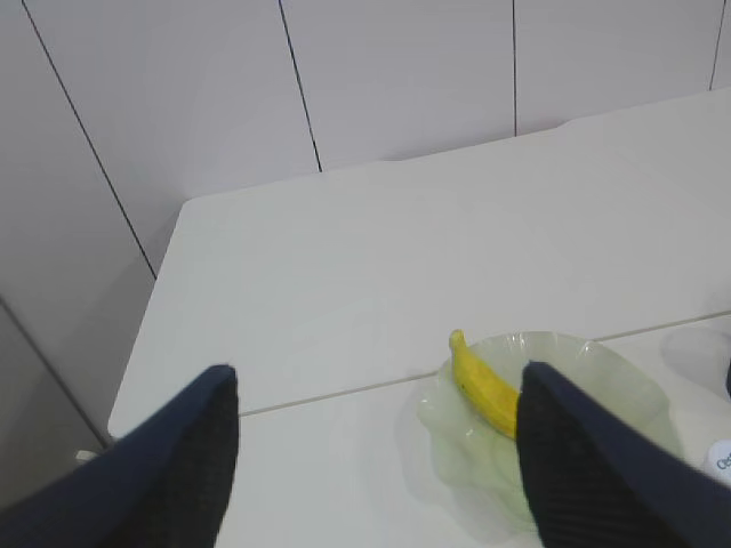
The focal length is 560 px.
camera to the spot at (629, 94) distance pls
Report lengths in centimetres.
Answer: About 111.5 centimetres
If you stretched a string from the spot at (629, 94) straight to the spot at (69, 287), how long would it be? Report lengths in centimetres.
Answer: About 123.8 centimetres
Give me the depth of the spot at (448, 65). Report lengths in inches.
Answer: About 41.1 inches
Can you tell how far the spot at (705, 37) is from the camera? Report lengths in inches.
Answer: About 41.9 inches
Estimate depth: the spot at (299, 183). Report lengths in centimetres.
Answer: About 112.7 centimetres
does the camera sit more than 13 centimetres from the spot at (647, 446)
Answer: No
